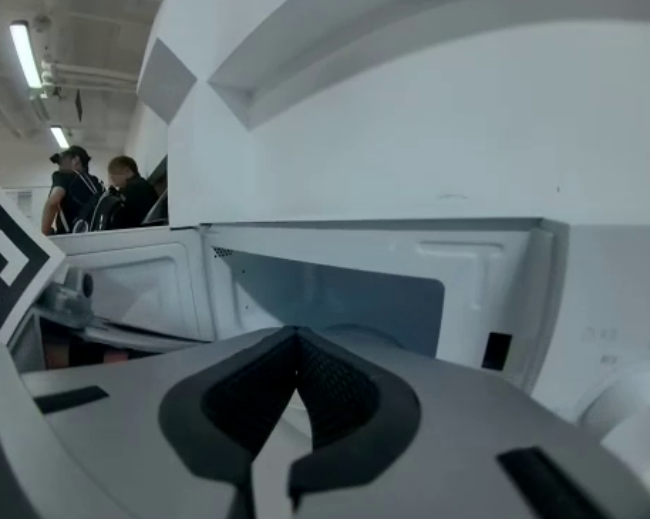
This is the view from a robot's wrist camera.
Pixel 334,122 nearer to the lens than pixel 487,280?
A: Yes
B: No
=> B
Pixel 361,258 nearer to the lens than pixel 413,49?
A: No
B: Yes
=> B
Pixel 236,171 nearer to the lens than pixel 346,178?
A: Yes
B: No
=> B
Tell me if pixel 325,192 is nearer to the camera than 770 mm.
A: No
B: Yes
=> B
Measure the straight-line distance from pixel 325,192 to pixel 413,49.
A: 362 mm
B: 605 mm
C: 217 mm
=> A
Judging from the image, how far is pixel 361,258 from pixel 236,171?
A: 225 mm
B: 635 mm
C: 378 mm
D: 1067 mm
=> B
